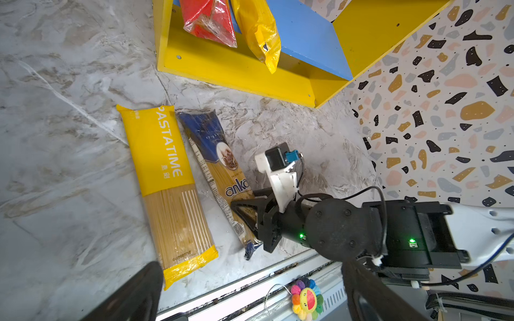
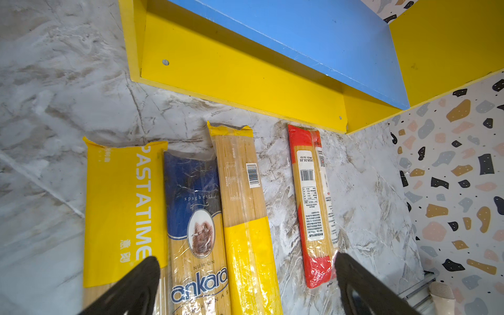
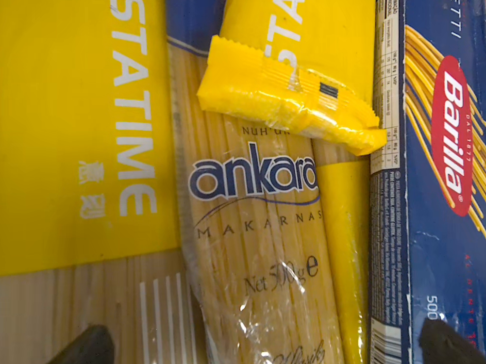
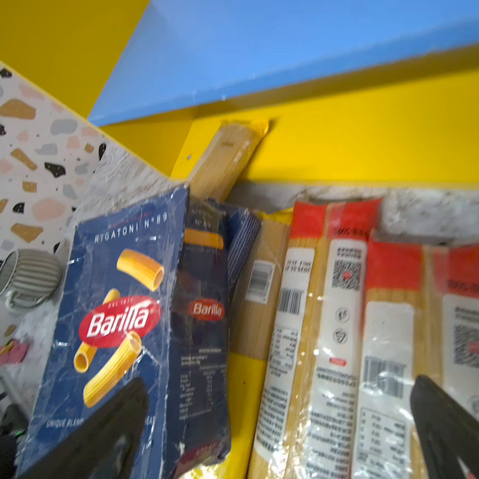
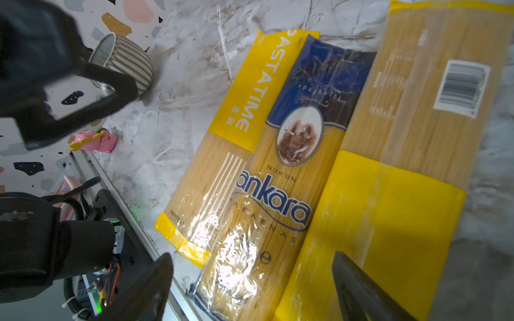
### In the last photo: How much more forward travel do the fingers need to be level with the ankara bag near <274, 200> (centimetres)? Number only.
6.2

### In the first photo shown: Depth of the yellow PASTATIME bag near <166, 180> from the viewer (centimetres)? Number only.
29.0

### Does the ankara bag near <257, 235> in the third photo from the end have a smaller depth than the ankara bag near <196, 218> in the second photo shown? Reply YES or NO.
YES

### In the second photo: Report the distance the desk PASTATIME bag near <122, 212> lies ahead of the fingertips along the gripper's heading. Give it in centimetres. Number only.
9.6

